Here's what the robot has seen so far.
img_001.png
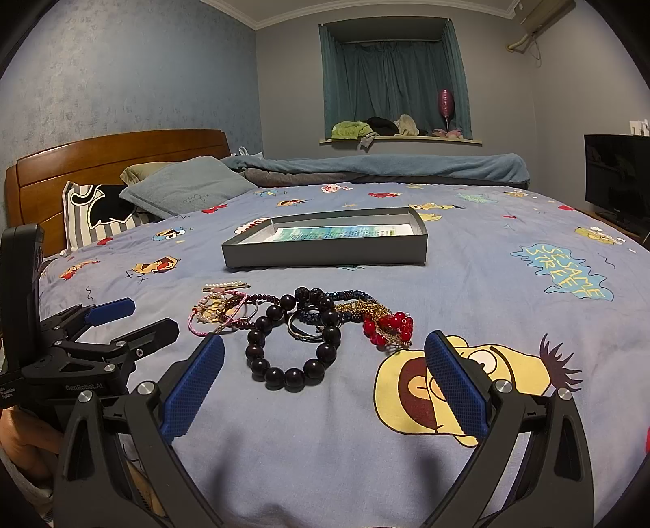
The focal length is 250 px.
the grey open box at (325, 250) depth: 316 mm.
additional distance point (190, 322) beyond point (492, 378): 109 mm.
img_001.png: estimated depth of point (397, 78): 2262 mm.
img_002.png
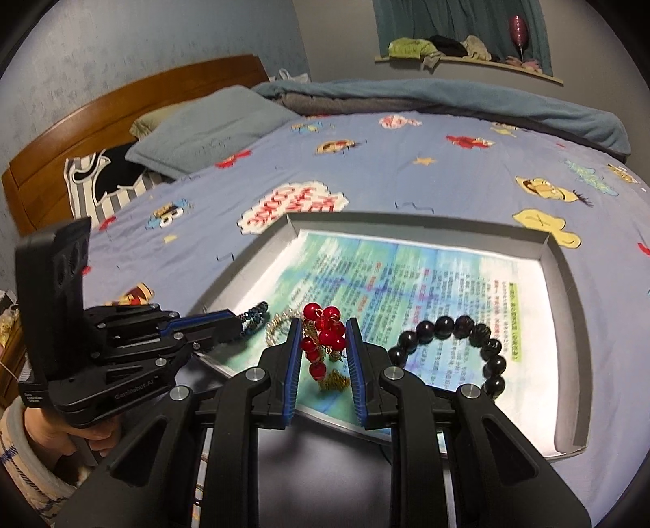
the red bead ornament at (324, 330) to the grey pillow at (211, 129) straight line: 922 mm.
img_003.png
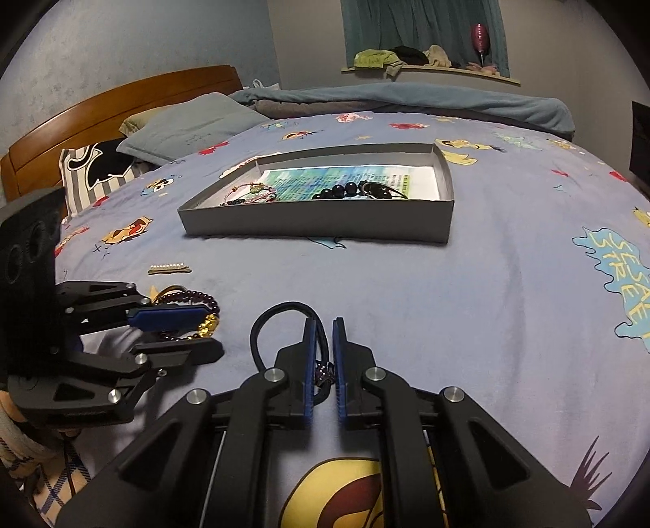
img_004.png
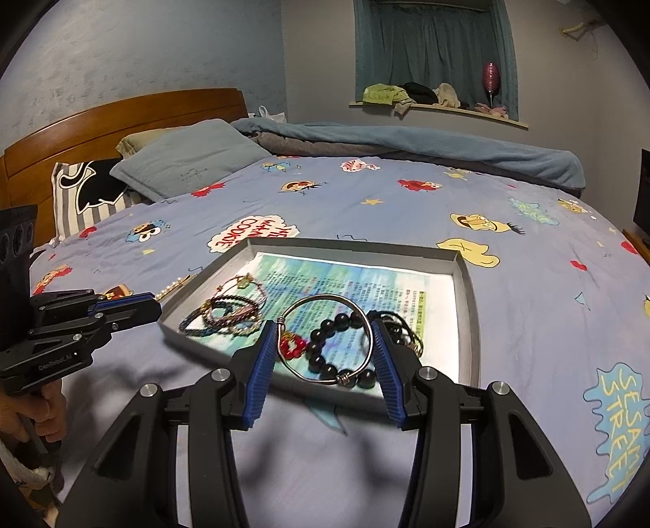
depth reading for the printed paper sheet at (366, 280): 287 mm.
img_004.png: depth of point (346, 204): 530 mm.
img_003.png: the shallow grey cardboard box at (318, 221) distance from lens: 202 mm.
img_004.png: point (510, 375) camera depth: 150 mm.
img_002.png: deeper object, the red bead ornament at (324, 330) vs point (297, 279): Point (297, 279).
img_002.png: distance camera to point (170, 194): 559 mm.
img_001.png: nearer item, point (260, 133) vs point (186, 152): Point (186, 152).
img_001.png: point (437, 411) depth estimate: 121 mm.
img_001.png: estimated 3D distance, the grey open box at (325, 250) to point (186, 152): 1617 mm.
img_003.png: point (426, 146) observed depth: 291 mm.
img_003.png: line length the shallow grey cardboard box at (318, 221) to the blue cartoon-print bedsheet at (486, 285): 136 mm.
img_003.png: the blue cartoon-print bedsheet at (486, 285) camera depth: 132 mm.
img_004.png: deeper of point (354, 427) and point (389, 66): Point (389, 66).
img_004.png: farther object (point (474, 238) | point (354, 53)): Point (354, 53).
